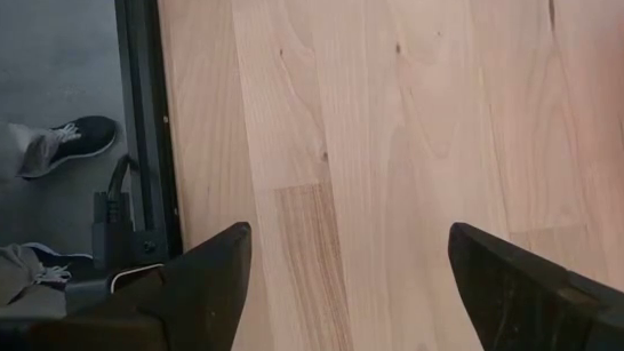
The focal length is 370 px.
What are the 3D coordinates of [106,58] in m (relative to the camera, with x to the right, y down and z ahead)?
(-0.498, -0.283, 0.912)

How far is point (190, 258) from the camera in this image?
80 mm

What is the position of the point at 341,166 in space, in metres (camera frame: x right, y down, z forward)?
(0.016, -0.005, 0.207)

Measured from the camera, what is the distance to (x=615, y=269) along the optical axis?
186mm

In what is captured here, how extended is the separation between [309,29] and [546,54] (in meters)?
0.132

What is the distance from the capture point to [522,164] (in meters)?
0.195

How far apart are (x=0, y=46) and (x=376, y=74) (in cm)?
112.8

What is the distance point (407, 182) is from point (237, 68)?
118mm

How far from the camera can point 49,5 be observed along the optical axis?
940mm

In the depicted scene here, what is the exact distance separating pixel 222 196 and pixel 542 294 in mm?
175

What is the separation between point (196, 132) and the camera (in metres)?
0.219

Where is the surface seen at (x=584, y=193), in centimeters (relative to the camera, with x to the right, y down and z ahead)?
(14.5, 1.0, 19.0)

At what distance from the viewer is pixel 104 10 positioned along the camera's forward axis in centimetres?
92.6

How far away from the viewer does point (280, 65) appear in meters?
0.215

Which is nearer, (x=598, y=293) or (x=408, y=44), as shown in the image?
(x=598, y=293)

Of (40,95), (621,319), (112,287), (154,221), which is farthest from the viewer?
(40,95)

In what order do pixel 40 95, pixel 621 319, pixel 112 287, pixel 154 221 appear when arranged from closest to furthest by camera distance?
pixel 621 319 < pixel 112 287 < pixel 154 221 < pixel 40 95

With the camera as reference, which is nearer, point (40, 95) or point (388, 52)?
point (388, 52)

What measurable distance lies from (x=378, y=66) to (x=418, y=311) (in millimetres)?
137

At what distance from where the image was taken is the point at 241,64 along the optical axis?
0.716 ft

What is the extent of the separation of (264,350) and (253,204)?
8.2 cm

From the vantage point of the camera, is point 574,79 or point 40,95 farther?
point 40,95

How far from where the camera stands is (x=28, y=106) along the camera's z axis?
0.926 m
